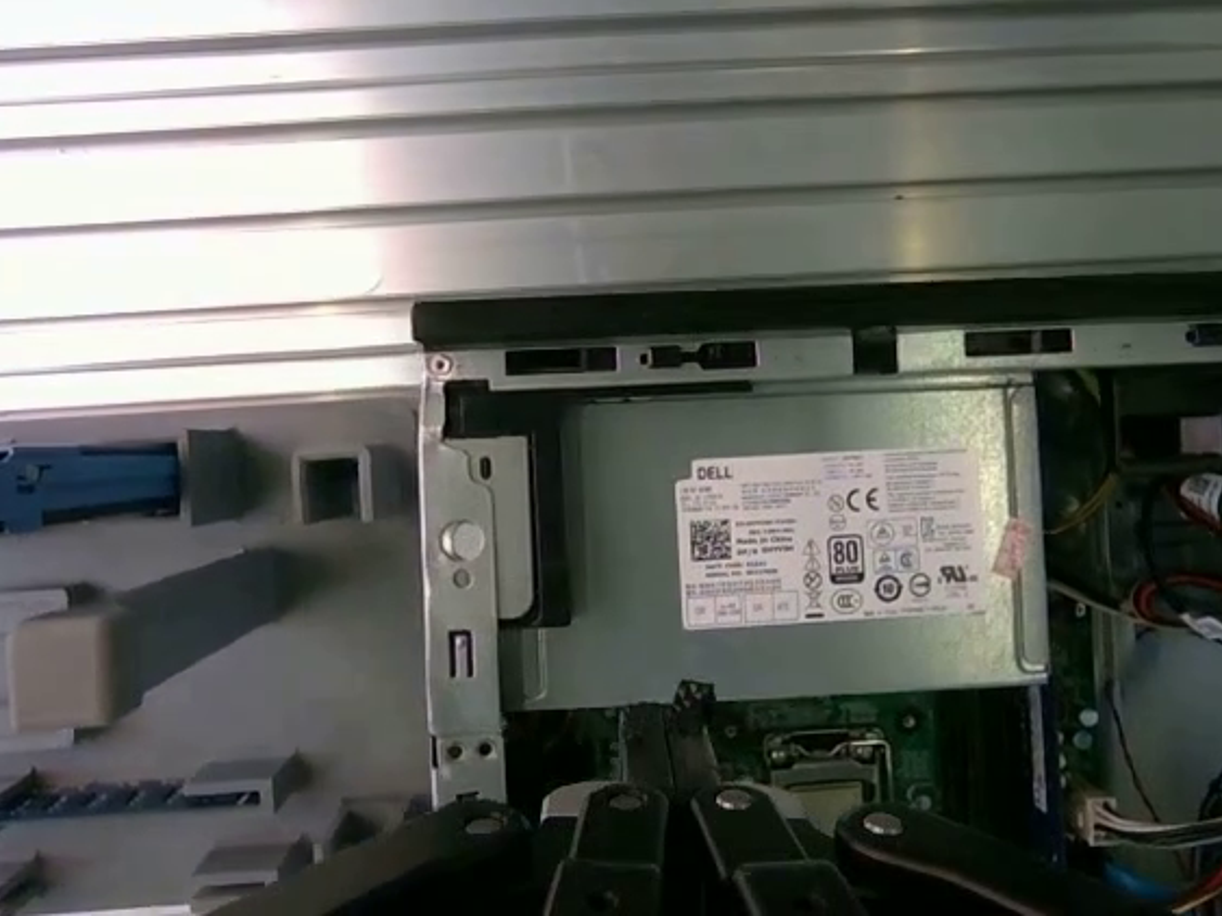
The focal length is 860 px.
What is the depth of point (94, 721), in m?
0.224
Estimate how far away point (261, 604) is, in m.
0.349
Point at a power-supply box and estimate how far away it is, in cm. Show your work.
Location: (786, 548)
Opposite edges: (762, 394), (776, 696)
Apparent size = sqrt((776 - 762)^2 + (696 - 394)^2) = 302 px
Real size ≈ 7.6 cm
Depth = focal length * real size / apparent size = 860 * 7.6 / 302 = 21.6 cm
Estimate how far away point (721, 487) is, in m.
0.215
